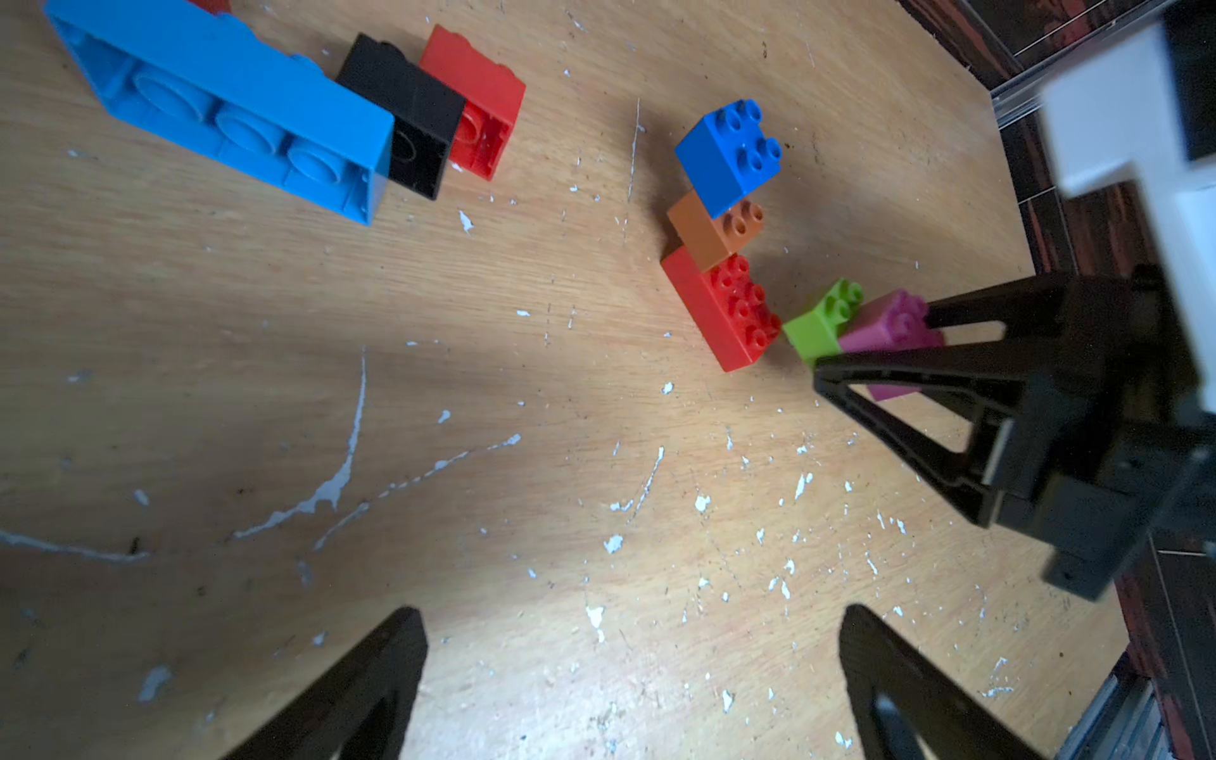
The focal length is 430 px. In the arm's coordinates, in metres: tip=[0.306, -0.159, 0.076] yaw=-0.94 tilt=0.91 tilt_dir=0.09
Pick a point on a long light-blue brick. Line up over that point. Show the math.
Long light-blue brick: pixel (223, 104)
Where the gripper would land: (515, 583)
Offset right in the image ≈ -0.096 m
Offset up in the image ≈ 0.120 m
Image right, in the arm's axes = (cos(yaw), sin(yaw)) = (cos(-0.94), sin(-0.94)) = (0.590, -0.808)
Image up, in the arm's axes = (-sin(yaw), cos(yaw)) = (0.808, 0.590)
Move = offset right × image right + offset up × image up = -0.096 × (0.590, -0.808) + 0.120 × (0.808, 0.590) = (0.040, 0.148) m
Target = tip + move = (0.306, -0.159) + (0.040, 0.148) = (0.346, -0.011) m
Distance to move = √(0.040² + 0.148²) = 0.153 m
Already lined up (within 0.02 m)? 0.153 ≥ 0.02, so no
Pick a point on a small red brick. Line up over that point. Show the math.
Small red brick: pixel (480, 98)
Where the gripper would land: (515, 583)
Offset right in the image ≈ -0.035 m
Offset up in the image ≈ 0.149 m
Image right, in the arm's axes = (cos(yaw), sin(yaw)) = (cos(-0.94), sin(-0.94)) = (0.590, -0.808)
Image up, in the arm's axes = (-sin(yaw), cos(yaw)) = (0.808, 0.590)
Move = offset right × image right + offset up × image up = -0.035 × (0.590, -0.808) + 0.149 × (0.808, 0.590) = (0.100, 0.116) m
Target = tip + move = (0.306, -0.159) + (0.100, 0.116) = (0.406, -0.043) m
Distance to move = √(0.100² + 0.116²) = 0.153 m
Already lined up (within 0.02 m)? 0.153 ≥ 0.02, so no
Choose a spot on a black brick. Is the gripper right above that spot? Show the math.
Black brick: pixel (409, 111)
Where the gripper would land: (515, 583)
Offset right in the image ≈ -0.055 m
Offset up in the image ≈ 0.133 m
Image right, in the arm's axes = (cos(yaw), sin(yaw)) = (cos(-0.94), sin(-0.94)) = (0.590, -0.808)
Image up, in the arm's axes = (-sin(yaw), cos(yaw)) = (0.808, 0.590)
Move = offset right × image right + offset up × image up = -0.055 × (0.590, -0.808) + 0.133 × (0.808, 0.590) = (0.075, 0.123) m
Target = tip + move = (0.306, -0.159) + (0.075, 0.123) = (0.381, -0.036) m
Distance to move = √(0.075² + 0.123²) = 0.144 m
Lined up (within 0.02 m)? 0.144 ≥ 0.02, so no
